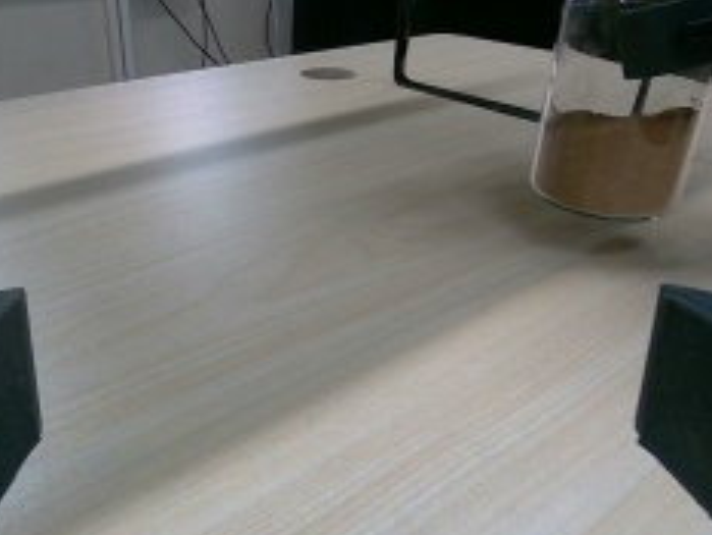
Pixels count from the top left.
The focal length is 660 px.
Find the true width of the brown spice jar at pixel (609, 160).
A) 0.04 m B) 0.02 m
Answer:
A) 0.04 m
